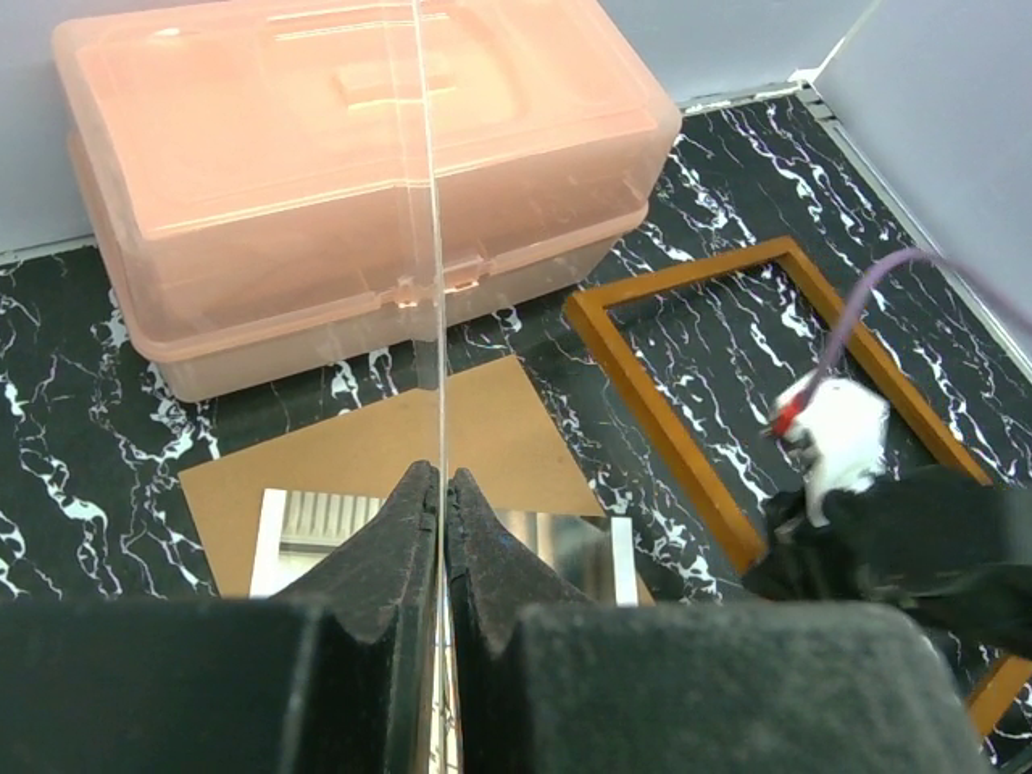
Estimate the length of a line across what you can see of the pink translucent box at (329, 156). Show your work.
Actual span ≈ 40.2 cm
Endpoints: (94, 222), (645, 69)
Span in pixels = √((645 − 94)² + (222 − 69)²) = 572 px
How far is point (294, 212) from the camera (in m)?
0.413
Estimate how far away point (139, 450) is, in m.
0.534
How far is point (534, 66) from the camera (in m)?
0.500
